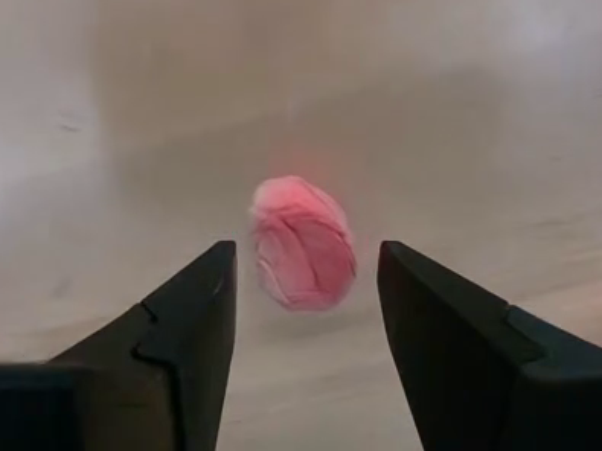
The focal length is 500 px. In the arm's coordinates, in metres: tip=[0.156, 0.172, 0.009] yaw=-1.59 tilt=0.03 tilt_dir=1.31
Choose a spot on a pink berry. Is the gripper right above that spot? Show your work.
Pink berry: pixel (302, 241)
Spot straight below the gripper: (316, 260)
Gap right in the image ~ -0.003 m
Gap up in the image ~ 0.005 m
Image right, in the arm's axes = (cos(yaw), sin(yaw)) = (cos(-1.59), sin(-1.59)) = (-0.019, -1.000)
Image up, in the arm's axes = (-sin(yaw), cos(yaw)) = (1.000, -0.019)
Move = gap right * image right + gap up * image up = -0.003 * (-0.019, -1.000) + 0.005 * (1.000, -0.019) = (0.005, 0.003) m
New position = tip + move = (0.156, 0.172) + (0.005, 0.003) = (0.161, 0.175) m
Length of the move = sqrt(0.005**2 + 0.003**2) = 0.006 m
Lined up (within 0.02 m)? 0.006 < 0.02, so yes
